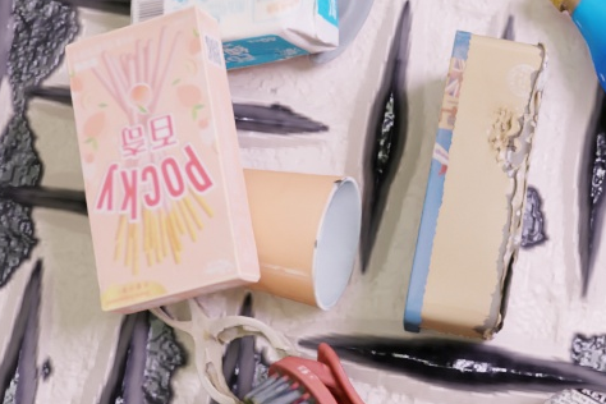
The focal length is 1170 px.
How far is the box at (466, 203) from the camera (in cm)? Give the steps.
Edge pixels: (504, 39), (451, 334)
Actual span ~ 17.1 cm
Apparent span = sqrt((504 - 451)**2 + (334 - 39)**2) = 300 px
Depth = focal length * actual span / apparent span = 1170 * 17.1 / 300 = 66.7 cm
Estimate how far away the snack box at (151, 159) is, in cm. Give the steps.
Edge pixels: (139, 22), (184, 299)
Actual span ~ 15.5 cm
Apparent span = sqrt((184 - 139)**2 + (299 - 22)**2) = 281 px
Depth = focal length * actual span / apparent span = 1170 * 15.5 / 281 = 64.5 cm
